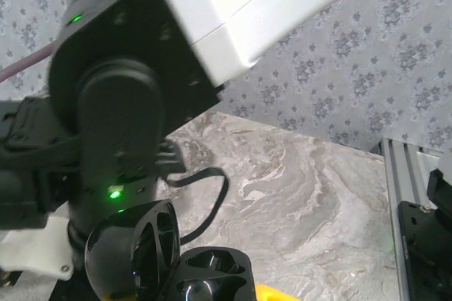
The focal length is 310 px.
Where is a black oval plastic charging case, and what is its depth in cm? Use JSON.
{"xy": [201, 289], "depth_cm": 7.2}
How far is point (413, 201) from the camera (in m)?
0.502
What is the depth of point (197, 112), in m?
0.149
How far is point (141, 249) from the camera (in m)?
0.067
